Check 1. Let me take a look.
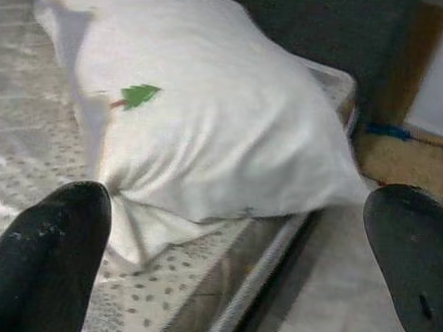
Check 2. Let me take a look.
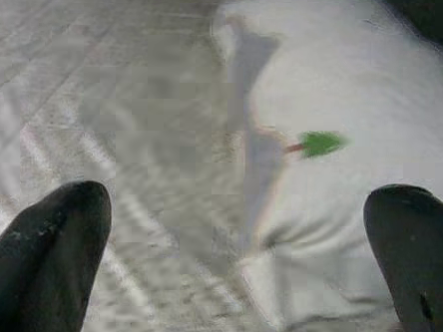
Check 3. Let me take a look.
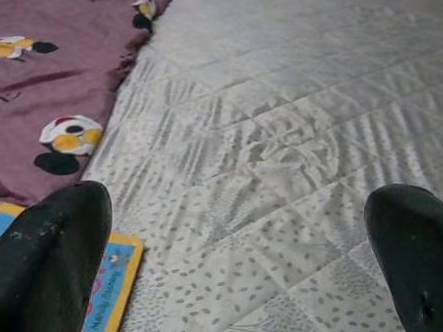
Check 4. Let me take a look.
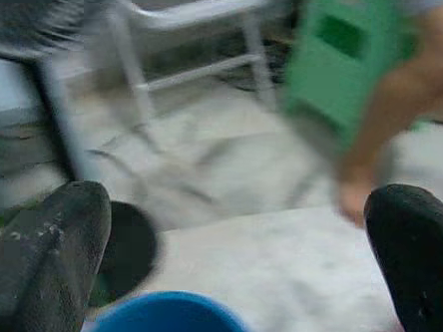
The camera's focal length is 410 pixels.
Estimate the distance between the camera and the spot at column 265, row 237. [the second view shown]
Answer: Around 40 centimeters.
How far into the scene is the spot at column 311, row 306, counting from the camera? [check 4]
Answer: Roughly 85 centimeters.
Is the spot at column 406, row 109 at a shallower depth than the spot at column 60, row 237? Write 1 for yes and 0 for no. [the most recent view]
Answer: 0
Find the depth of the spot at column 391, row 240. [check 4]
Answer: 9 centimeters from the camera.
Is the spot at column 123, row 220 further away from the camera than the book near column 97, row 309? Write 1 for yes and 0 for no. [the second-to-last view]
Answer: 1
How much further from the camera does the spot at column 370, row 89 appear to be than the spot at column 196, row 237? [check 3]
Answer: It's 30 centimeters farther away.
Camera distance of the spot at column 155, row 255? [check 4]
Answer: Around 92 centimeters.
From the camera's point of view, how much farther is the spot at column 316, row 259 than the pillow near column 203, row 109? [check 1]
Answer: My estimate is 50 centimeters.
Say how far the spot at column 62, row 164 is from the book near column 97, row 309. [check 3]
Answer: My estimate is 23 centimeters.
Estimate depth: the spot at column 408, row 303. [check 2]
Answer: Its depth is about 8 centimeters.
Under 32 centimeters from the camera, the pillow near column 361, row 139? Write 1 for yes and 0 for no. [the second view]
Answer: 0
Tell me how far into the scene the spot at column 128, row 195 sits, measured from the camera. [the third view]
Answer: About 54 centimeters from the camera.
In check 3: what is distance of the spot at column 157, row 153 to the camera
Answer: About 61 centimeters.
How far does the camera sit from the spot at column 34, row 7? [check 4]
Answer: I'd say 46 centimeters.
